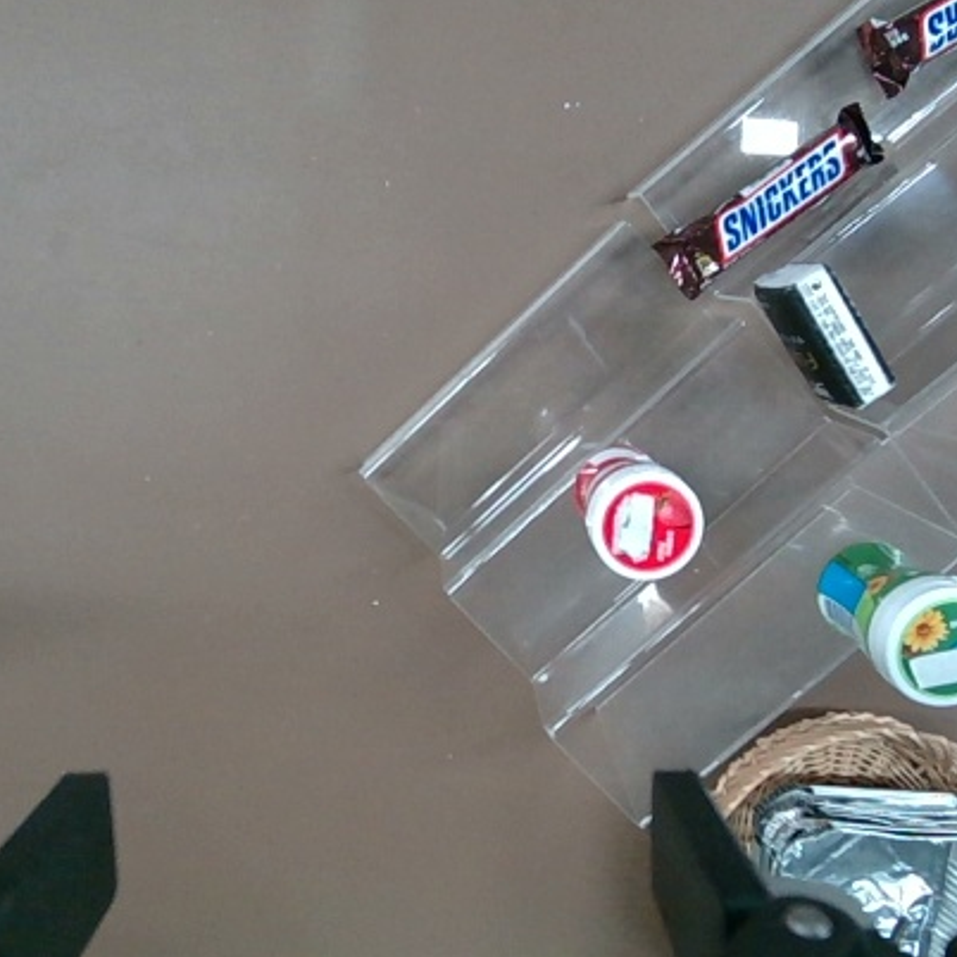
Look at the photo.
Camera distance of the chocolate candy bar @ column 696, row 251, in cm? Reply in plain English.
Seen from the camera, the chocolate candy bar @ column 696, row 251 lies at a depth of 50.9 cm.

